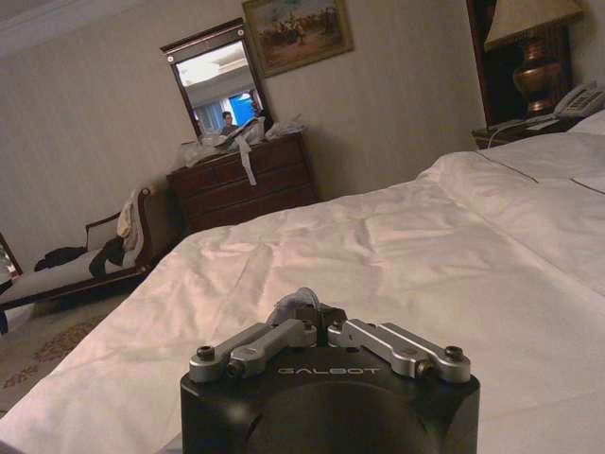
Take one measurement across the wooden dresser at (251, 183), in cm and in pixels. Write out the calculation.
Real span ≈ 114.0 cm
Edges: (180, 205), (309, 166)
Span in the image = sqrt((309 - 180)^2 + (205 - 166)^2) = 135 px
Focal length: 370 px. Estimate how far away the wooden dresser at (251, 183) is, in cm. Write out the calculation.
Distance from the camera = focal length * real span / span in the image = 370 * 114.0 / 135 = 312.4 cm
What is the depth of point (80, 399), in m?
0.653
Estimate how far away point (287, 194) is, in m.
3.078
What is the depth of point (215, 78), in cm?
327.1
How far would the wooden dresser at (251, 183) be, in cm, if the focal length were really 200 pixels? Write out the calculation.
Distance from the camera = focal length * real span / span in the image = 200 * 114.0 / 135 = 168.9 cm
